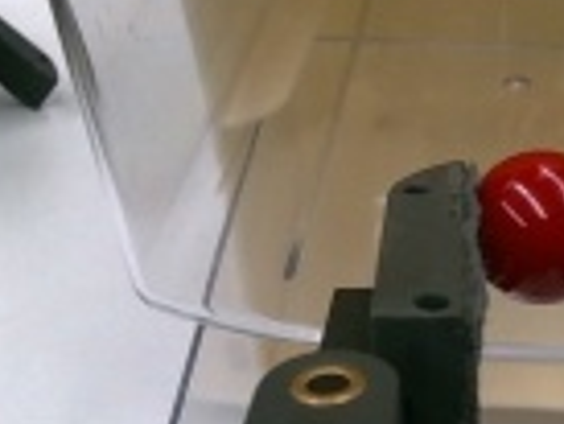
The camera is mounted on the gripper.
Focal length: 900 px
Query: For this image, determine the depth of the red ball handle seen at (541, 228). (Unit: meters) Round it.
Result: 0.09 metres
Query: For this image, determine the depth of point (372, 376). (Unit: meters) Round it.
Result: 0.07 metres
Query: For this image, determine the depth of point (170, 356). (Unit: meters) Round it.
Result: 0.28 metres
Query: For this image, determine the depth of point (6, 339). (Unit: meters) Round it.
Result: 0.30 metres
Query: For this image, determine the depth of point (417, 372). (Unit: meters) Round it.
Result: 0.07 metres
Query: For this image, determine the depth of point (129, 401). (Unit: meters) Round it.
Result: 0.27 metres
